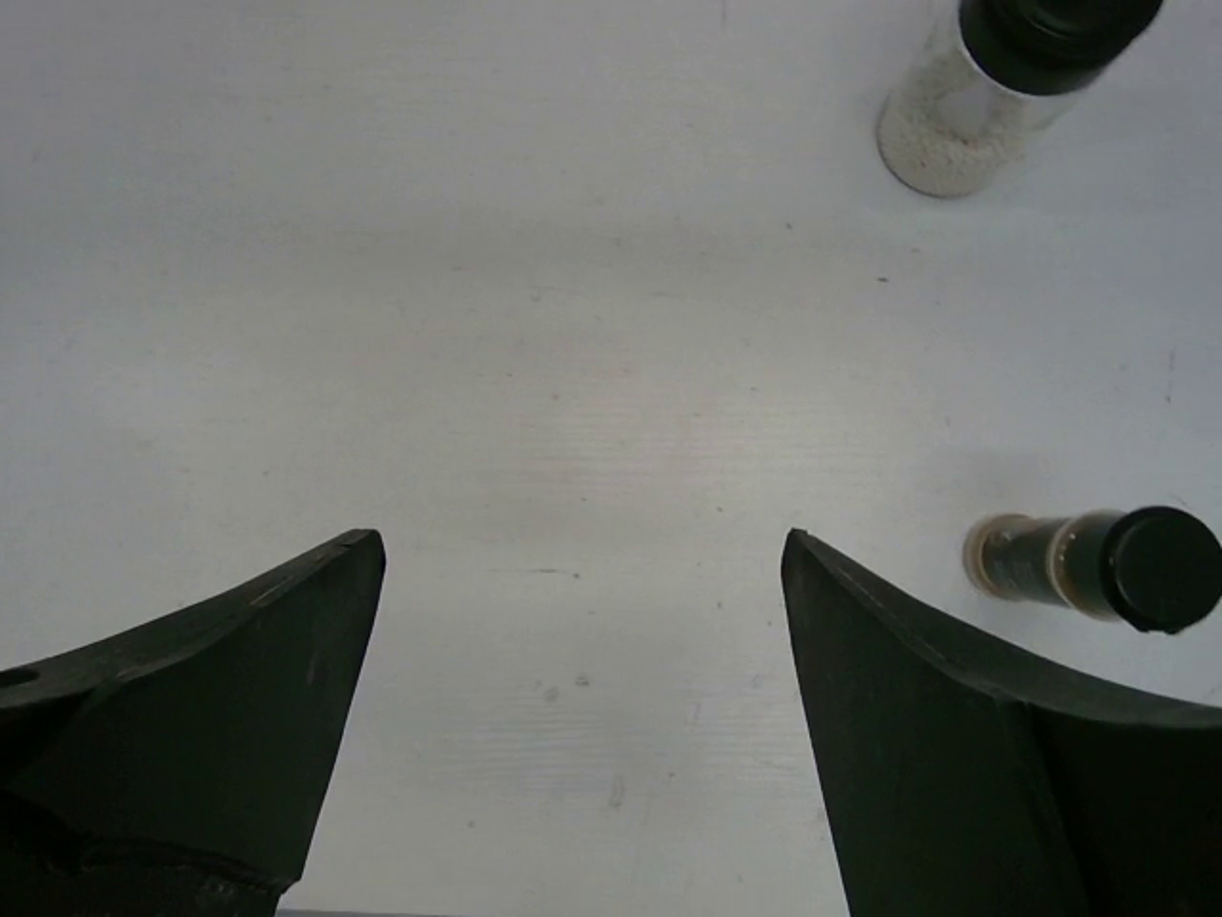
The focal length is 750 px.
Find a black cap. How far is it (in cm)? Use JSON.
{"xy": [1163, 570], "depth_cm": 24.0}
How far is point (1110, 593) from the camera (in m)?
0.244
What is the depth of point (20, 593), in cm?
34.6
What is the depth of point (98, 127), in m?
0.363
